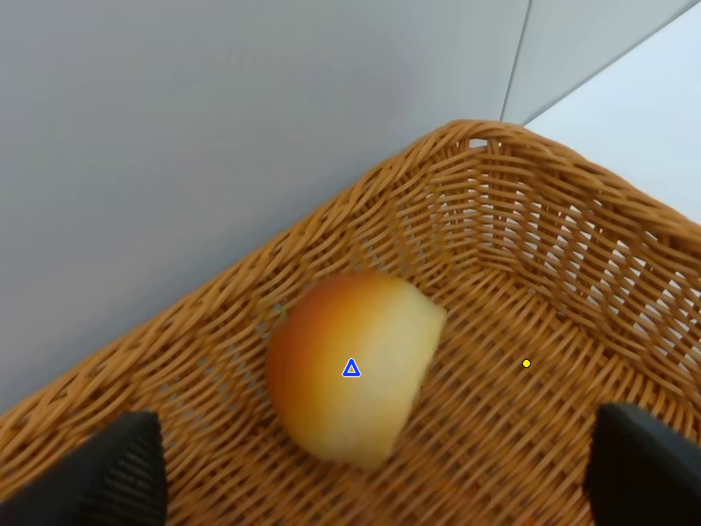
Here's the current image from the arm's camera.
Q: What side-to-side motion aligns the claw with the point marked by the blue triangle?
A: 4 millimeters left
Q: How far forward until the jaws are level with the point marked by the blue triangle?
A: 57 millimeters
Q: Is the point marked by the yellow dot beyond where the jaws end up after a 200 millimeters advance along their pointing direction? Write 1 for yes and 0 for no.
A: 0
